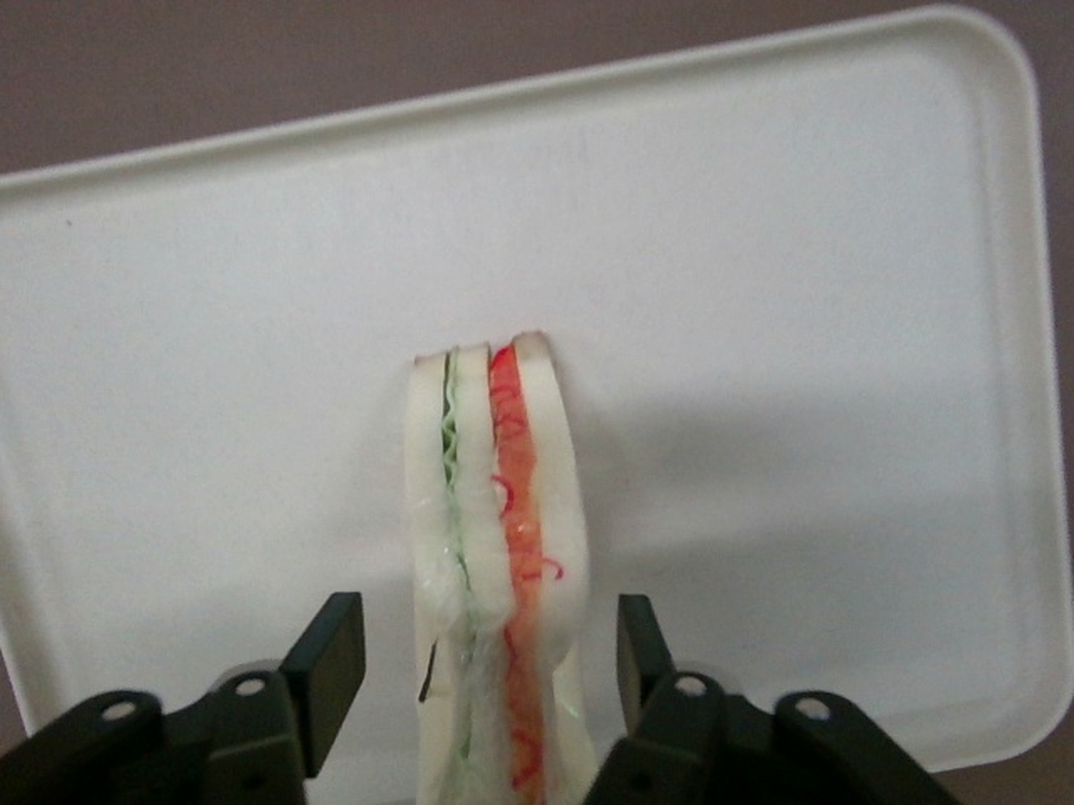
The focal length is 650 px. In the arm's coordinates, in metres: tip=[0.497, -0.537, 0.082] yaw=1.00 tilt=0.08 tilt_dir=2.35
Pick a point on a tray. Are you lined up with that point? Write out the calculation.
Tray: at (769, 244)
Going straight down, the gripper lands at: (493, 619)
Gap right in the picture ≈ 0.094 m
Gap up in the picture ≈ 0.103 m
Picture right, in the arm's axes = (cos(yaw), sin(yaw)) = (cos(1.00), sin(1.00)) = (0.540, 0.841)
Picture up, in the arm's axes = (-sin(yaw), cos(yaw)) = (-0.841, 0.540)
Move = gap right * picture right + gap up * picture up = 0.094 * (0.540, 0.841) + 0.103 * (-0.841, 0.540) = (-0.036, 0.135) m
New position = tip + move = (0.497, -0.537) + (-0.036, 0.135) = (0.461, -0.402) m
Distance to move = sqrt((-0.036)^2 + 0.135^2) = 0.140 m
Lined up (within 0.02 m)? 0.140 >= 0.02, so no
